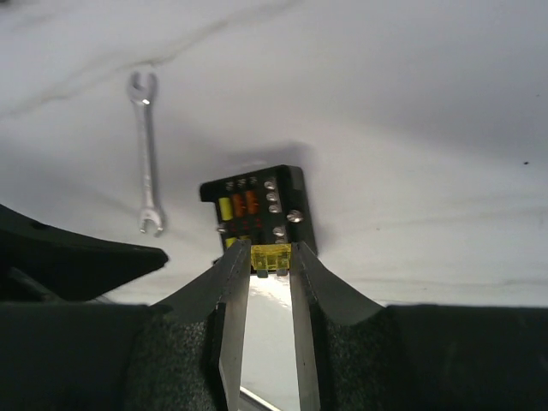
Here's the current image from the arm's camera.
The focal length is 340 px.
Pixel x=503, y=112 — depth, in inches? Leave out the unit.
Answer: 9.1
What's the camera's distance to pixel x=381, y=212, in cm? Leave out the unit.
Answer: 26.9
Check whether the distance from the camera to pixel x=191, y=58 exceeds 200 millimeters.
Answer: Yes.
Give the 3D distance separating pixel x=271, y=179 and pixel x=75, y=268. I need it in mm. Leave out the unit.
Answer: 151
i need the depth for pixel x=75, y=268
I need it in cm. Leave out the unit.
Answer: 21.0
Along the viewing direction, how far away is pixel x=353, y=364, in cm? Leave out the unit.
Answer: 4.8
